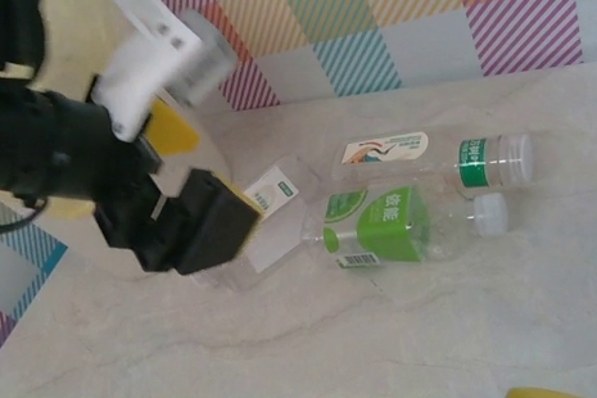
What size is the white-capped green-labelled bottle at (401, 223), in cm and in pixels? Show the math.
Physical size ≈ 16.0 cm
Edge pixels: (303, 232), (507, 214)
Size in pixels = √((507 − 303)² + (232 − 214)²) = 205 px
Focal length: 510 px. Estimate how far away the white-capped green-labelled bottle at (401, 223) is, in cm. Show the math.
Depth = focal length × physical size ÷ size in pixels = 510 × 16.0 ÷ 205 = 39.8 cm
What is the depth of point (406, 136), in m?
0.440
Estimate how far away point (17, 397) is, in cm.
62.0
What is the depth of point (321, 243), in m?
0.429
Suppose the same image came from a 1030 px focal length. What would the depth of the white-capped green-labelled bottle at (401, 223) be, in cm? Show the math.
Depth = focal length × physical size ÷ size in pixels = 1030 × 16.0 ÷ 205 = 80.4 cm
